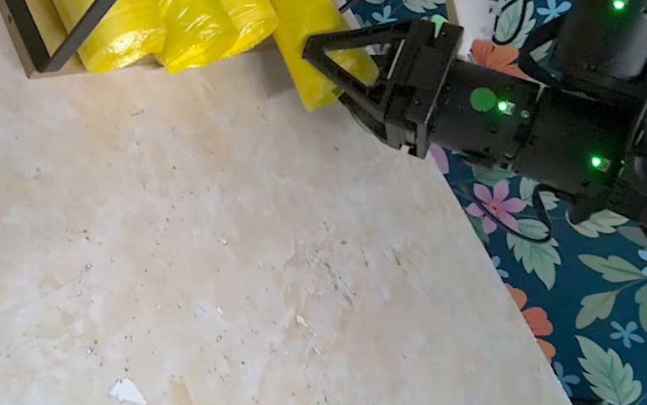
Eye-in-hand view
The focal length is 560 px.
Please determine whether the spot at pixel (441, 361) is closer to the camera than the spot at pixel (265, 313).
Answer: No.
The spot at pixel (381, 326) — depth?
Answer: It's roughly 0.467 m from the lens.
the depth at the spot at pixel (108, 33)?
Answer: Close to 0.300 m.
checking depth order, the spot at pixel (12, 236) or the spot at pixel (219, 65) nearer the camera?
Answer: The spot at pixel (12, 236) is closer.
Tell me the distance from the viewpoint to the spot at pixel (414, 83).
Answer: The camera is 0.346 m from the spot at pixel (414, 83).
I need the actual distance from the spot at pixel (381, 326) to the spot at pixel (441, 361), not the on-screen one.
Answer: approx 0.076 m
